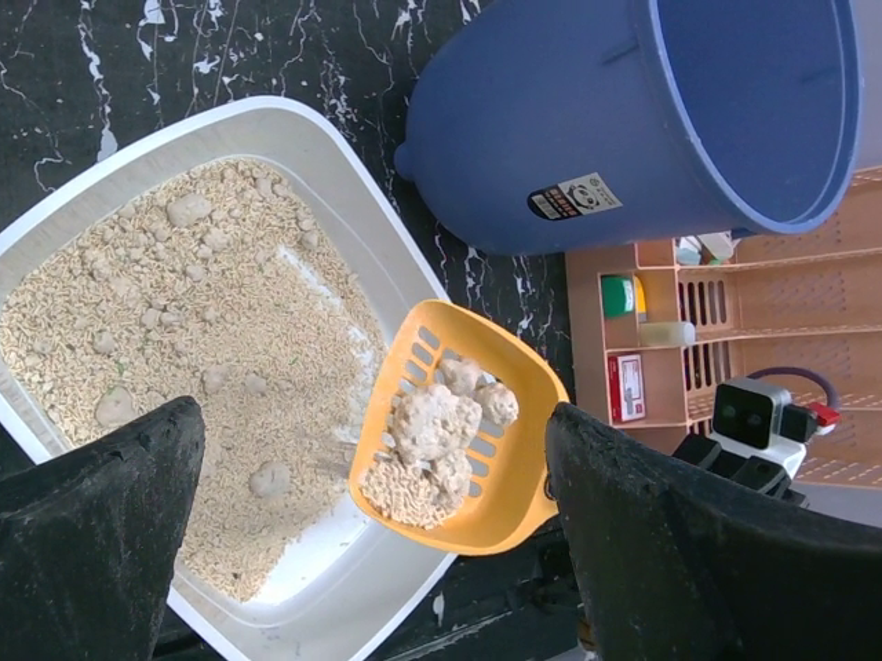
To reach the horizontal middle of the picture, the bucket at (626, 120) must slide left.
For the yellow slotted plastic scoop at (507, 506) to line up with the gripper, a person would need to move it in this view to the left.
The answer for where the bucket at (626, 120) is vertically in the image relative to the yellow slotted plastic scoop at (507, 506) is up.
